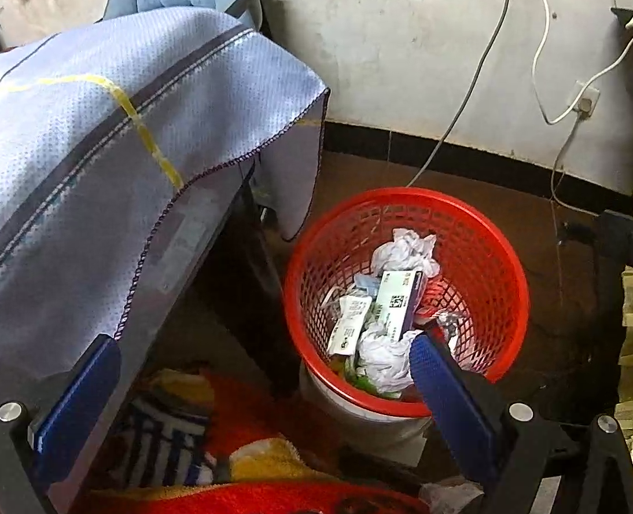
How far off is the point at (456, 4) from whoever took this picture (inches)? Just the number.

25.5

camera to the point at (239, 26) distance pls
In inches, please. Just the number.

6.6

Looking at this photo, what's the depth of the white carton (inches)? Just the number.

13.1

